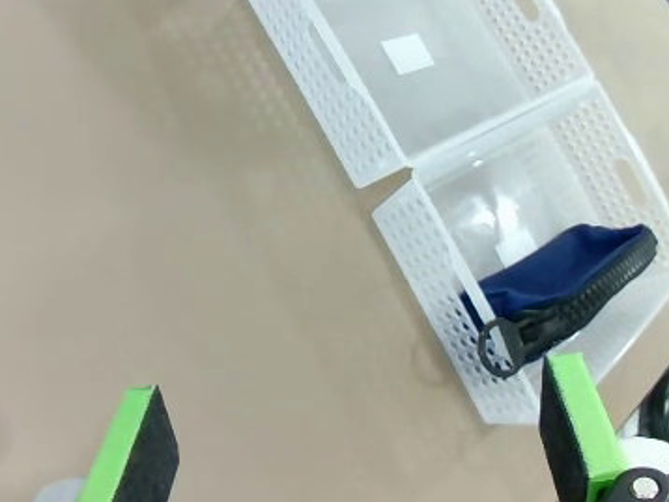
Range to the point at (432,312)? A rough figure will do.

Approximately 52 cm.

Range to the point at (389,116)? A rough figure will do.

Approximately 57 cm.

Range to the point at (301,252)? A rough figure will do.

Approximately 49 cm.

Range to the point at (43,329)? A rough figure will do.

Approximately 38 cm.

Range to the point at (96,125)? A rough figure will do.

Approximately 43 cm.

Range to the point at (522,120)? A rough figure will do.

Approximately 57 cm.

